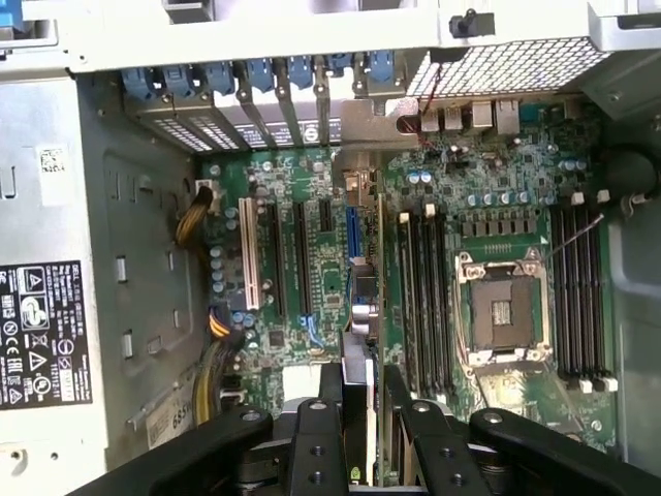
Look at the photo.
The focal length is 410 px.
Checking the surface at <193, 105> against the empty square silver processor socket at <506, 311>, the farther from the camera turns out to be the empty square silver processor socket at <506, 311>.
Compared with the surface at <481, 14>, the surface at <145, 82> is farther from the lens by 1.0 inches.
In this photo, of the surface at <583, 203> and the surface at <37, 439>, the more distant one is the surface at <583, 203>.
The depth of the surface at <31, 274> is 7.0 inches.
From the viewpoint of this photo, the surface at <632, 435> is 12.3 inches away.
